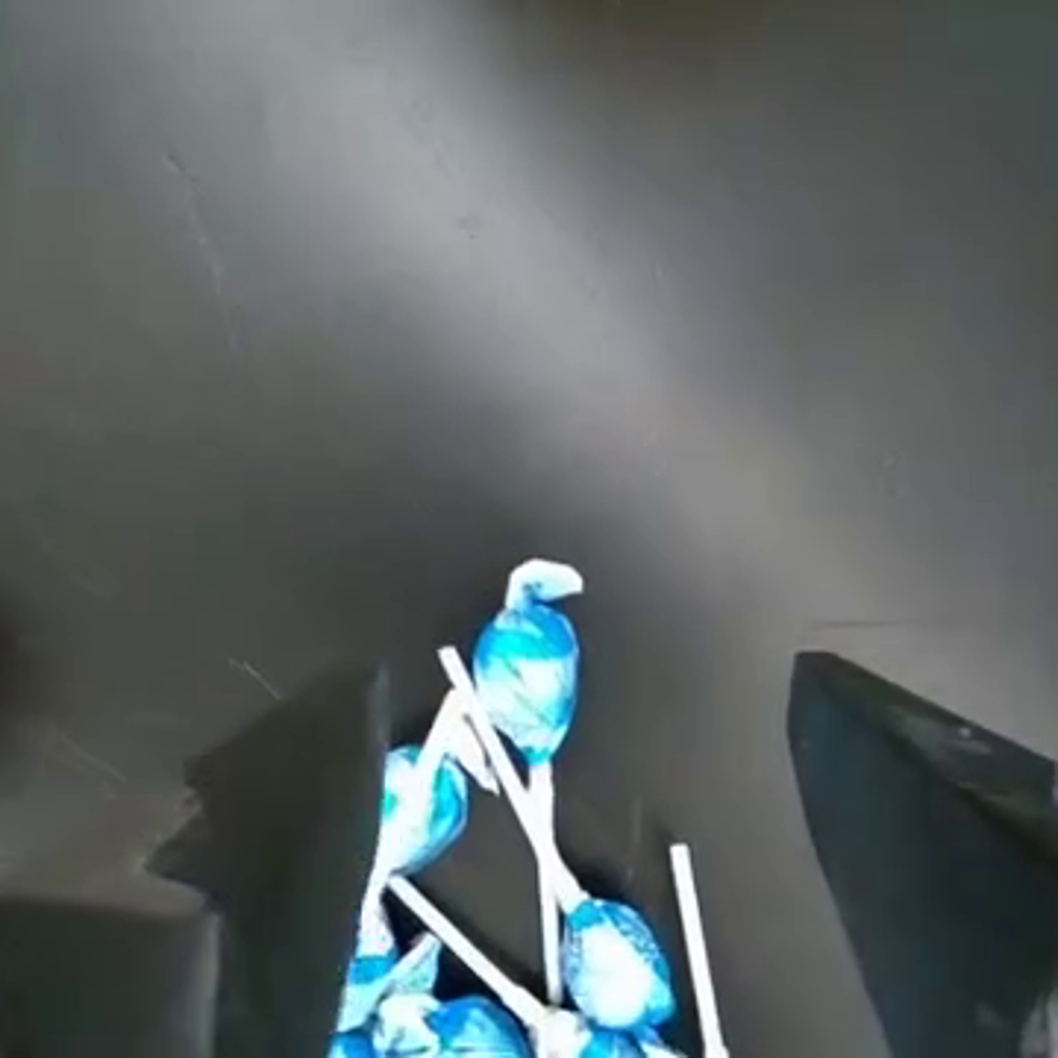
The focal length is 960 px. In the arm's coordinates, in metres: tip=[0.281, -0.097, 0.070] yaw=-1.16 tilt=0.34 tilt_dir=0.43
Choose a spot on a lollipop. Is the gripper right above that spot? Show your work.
Lollipop: at (618, 983)
Spot straight below the gripper: (558, 637)
Gap right in the image ≈ 0.011 m
Gap up in the image ≈ -0.064 m
Image right, in the arm's axes = (cos(yaw), sin(yaw)) = (cos(-1.16), sin(-1.16)) = (0.399, -0.917)
Image up, in the arm's axes = (-sin(yaw), cos(yaw)) = (0.917, 0.399)
Move = gap right × image right + gap up × image up = 0.011 × (0.399, -0.917) + (-0.064) × (0.917, 0.399) = (-0.054, -0.036) m
Goal = tip + move = (0.281, -0.097) + (-0.054, -0.036) = (0.227, -0.133) m
Distance to move = √((-0.054)² + (-0.036)²) = 0.065 m
Lined up (within 0.02 m)? 0.065 ≥ 0.02, so no
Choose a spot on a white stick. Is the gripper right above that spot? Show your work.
White stick: at (677, 850)
Spot straight below the gripper: (558, 637)
Gap right in the image ≈ 0.023 m
Gap up in the image ≈ -0.042 m
Image right, in the arm's axes = (cos(yaw), sin(yaw)) = (cos(-1.16), sin(-1.16)) = (0.399, -0.917)
Image up, in the arm's axes = (-sin(yaw), cos(yaw)) = (0.917, 0.399)
Move = gap right × image right + gap up × image up = 0.023 × (0.399, -0.917) + (-0.042) × (0.917, 0.399) = (-0.029, -0.038) m
Goal = tip + move = (0.281, -0.097) + (-0.029, -0.038) = (0.252, -0.135) m
Distance to move = √((-0.029)² + (-0.038)²) = 0.048 m
Lined up (within 0.02 m)? 0.048 ≥ 0.02, so no
